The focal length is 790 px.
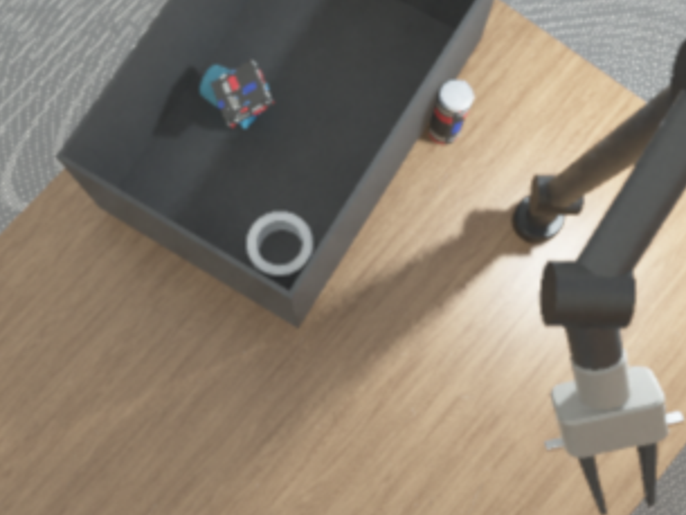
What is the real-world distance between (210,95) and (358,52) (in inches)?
10.83

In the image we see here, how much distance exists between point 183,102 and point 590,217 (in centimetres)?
71.2

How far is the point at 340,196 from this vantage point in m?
1.321

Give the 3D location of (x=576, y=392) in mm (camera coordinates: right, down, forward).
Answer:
(224, 130, 768)

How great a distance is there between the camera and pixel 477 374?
124.6cm

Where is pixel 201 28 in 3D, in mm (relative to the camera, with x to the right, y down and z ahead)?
(-235, -379, 1305)

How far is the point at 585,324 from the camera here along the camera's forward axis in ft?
2.278

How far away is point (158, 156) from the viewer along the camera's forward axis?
4.391ft

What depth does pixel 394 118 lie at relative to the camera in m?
1.361

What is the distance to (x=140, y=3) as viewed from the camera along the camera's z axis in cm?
211.5

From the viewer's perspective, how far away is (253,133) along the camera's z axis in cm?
135.1

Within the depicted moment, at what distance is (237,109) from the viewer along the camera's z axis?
4.106ft

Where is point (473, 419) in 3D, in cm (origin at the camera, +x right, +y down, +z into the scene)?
(20.2, 25.2, 122.7)

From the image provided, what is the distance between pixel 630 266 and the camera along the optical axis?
68.8cm
